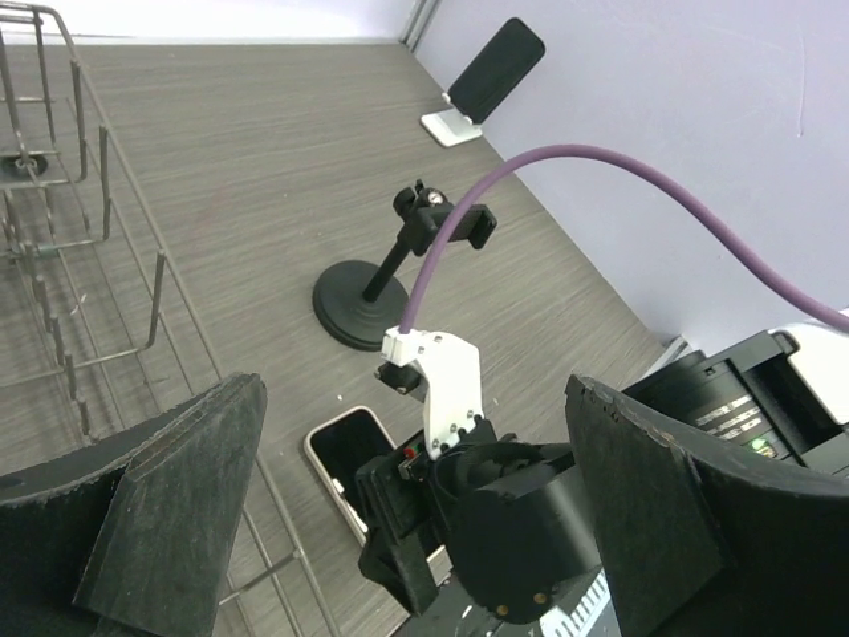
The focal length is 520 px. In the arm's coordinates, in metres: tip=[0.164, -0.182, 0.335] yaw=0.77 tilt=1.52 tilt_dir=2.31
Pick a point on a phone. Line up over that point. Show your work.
Phone: at (340, 445)
Spot straight below the gripper: (228, 578)
Offset right in the picture ~ 0.073 m
Offset up in the picture ~ 0.114 m
Picture right, in the arm's axes = (cos(yaw), sin(yaw)) = (cos(0.77), sin(0.77)) = (0.718, 0.696)
Picture up, in the arm's axes = (-sin(yaw), cos(yaw)) = (-0.696, 0.718)
Move = offset right * picture right + offset up * picture up = 0.073 * (0.718, 0.696) + 0.114 * (-0.696, 0.718) = (-0.027, 0.133) m
Target = tip + move = (0.164, -0.182) + (-0.027, 0.133) = (0.137, -0.049) m
Distance to move = sqrt((-0.027)**2 + 0.133**2) = 0.136 m
Lined up to begin with (within 0.02 m)? 0.136 >= 0.02, so no
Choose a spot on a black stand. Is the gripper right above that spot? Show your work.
Black stand: at (358, 295)
Spot straight below the gripper: (228, 578)
Offset right in the picture ~ 0.074 m
Offset up in the picture ~ 0.279 m
Picture right, in the arm's axes = (cos(yaw), sin(yaw)) = (cos(0.77), sin(0.77)) = (0.718, 0.696)
Picture up, in the arm's axes = (-sin(yaw), cos(yaw)) = (-0.696, 0.718)
Move = offset right * picture right + offset up * picture up = 0.074 * (0.718, 0.696) + 0.279 * (-0.696, 0.718) = (-0.141, 0.252) m
Target = tip + move = (0.164, -0.182) + (-0.141, 0.252) = (0.023, 0.070) m
Distance to move = sqrt((-0.141)**2 + 0.252**2) = 0.289 m
Lined up (within 0.02 m)? 0.289 >= 0.02, so no
